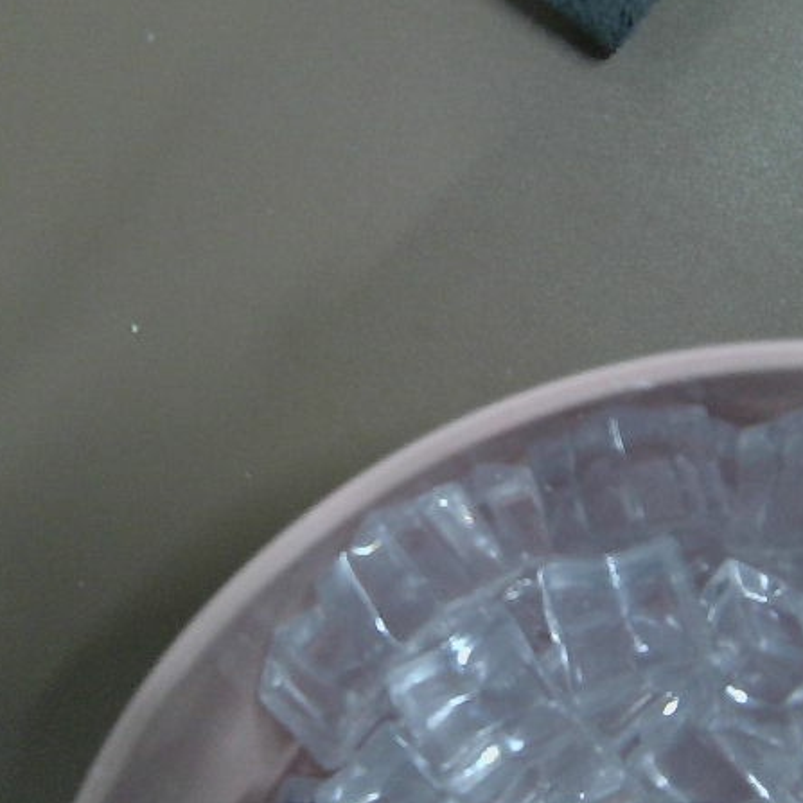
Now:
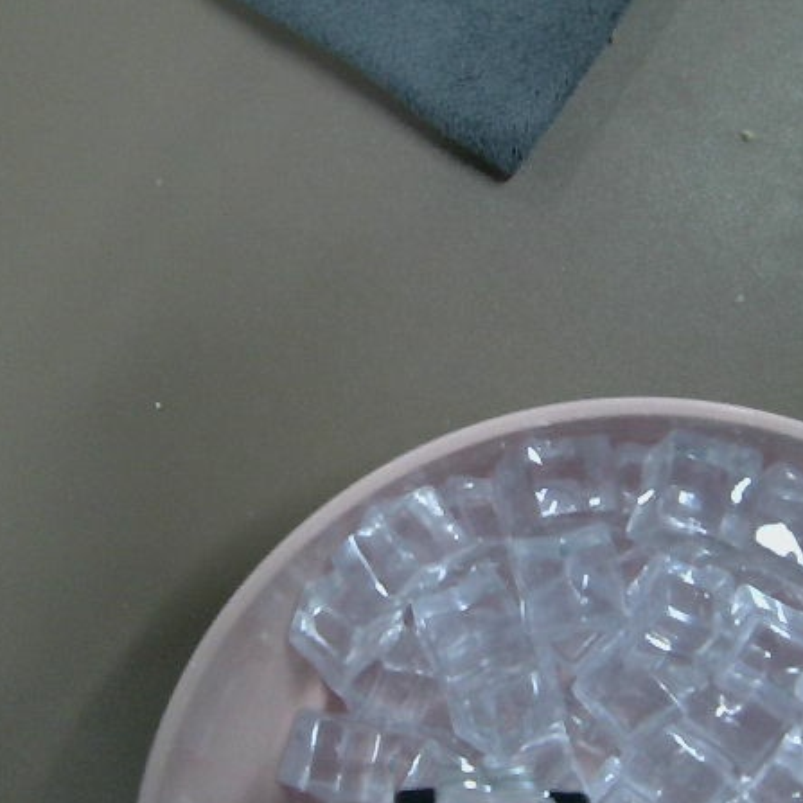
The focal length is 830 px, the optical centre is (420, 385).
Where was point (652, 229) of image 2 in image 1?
[793, 132]
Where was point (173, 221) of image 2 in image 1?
[165, 89]
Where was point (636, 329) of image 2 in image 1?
[763, 263]
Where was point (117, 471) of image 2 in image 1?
[77, 411]
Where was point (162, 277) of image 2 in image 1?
[148, 162]
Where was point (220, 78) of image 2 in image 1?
out of view
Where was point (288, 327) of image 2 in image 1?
[308, 236]
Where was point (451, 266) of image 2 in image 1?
[526, 167]
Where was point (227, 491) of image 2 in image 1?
[218, 445]
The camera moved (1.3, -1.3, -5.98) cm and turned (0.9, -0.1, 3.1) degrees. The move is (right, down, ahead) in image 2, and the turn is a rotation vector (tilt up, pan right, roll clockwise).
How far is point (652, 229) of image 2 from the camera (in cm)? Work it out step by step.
In image 1: (793, 132)
Lens distortion: small
Corrected for the turn = (793, 132) rotated by (-0.9, 0.1, -3.1) degrees = (779, 126)
Disparity in x = 779 - 652 = 127 px
Pixels from centre = 779 - 420 = 359 px
Depth = (focal length * move right - pixels from centre * move ahead) / disparity = (830 * 1.3 - 359 * (-5.98)) / 127 = (1079 - (-2146.82)) / 127 = 3225.82 / 127 = 25.4 cm
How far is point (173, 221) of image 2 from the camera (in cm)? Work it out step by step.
In image 1: (165, 89)
Lens distortion: small
Corrected for the turn = (165, 89) rotated by (-0.9, 0.1, -3.1) degrees = (153, 118)
Disparity in y = 118 - 221 = -103 px
Pixels from centre = 118 - 385 = -267 px
Depth = (focal length * move down - pixels from centre * move ahead) / disparity = (830 * (-1.3) - (-267) * (-5.98)) / (-103) = (-1079 - 1596.66) / (-103) = -2675.66 / (-103) = 26.0 cm
